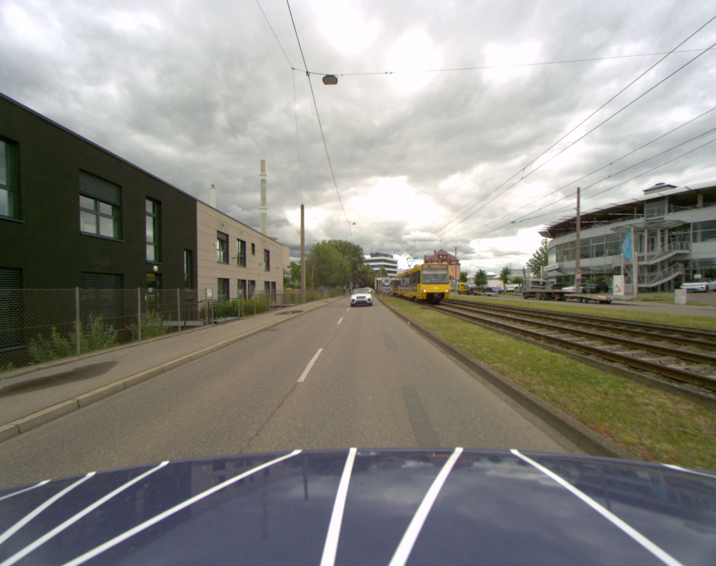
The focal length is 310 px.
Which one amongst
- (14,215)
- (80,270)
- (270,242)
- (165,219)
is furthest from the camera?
(270,242)

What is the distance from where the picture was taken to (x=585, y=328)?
11494 mm

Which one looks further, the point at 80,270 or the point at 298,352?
the point at 80,270

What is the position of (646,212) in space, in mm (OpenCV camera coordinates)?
(37955, -9288, 42232)

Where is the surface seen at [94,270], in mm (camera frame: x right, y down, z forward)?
(-10224, -474, 11971)

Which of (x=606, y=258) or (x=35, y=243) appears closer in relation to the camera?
(x=35, y=243)

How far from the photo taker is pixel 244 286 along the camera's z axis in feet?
91.1

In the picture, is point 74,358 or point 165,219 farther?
point 165,219

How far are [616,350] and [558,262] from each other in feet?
184

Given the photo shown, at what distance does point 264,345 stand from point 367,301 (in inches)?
722

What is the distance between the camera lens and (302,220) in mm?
38961

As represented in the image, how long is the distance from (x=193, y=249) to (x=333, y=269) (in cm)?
3917

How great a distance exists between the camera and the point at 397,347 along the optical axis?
8591 millimetres

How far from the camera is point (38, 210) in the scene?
10.0 metres

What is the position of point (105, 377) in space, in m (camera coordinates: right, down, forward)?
(-5.11, 1.90, 6.19)

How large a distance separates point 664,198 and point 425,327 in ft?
164

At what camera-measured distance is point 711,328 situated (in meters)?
10.1

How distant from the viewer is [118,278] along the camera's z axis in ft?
43.9

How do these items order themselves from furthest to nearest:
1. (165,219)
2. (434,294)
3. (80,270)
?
(434,294), (165,219), (80,270)

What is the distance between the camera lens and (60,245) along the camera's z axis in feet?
35.1

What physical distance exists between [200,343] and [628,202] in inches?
2148

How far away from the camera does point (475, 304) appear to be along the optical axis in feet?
92.6

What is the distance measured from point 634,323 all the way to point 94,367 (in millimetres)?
17670
